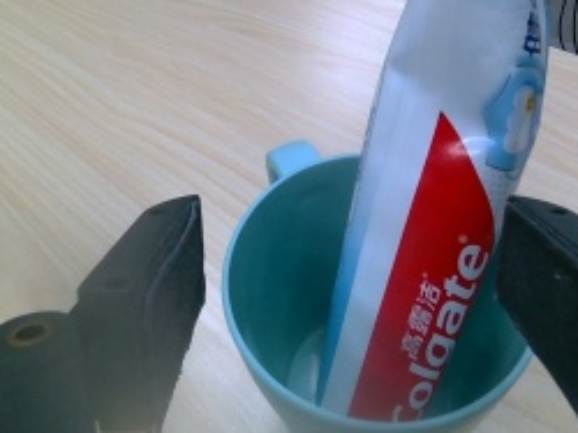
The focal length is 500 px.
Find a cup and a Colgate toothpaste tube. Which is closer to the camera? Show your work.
Cup: at (285, 246), depth ≈ 17.5 cm
Colgate toothpaste tube: at (458, 100), depth ≈ 12.4 cm
Compare the depths: 12.4 < 17.5
Closer: Colgate toothpaste tube
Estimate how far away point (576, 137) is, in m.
0.307
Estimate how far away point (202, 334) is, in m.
0.237
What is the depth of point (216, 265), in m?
0.263
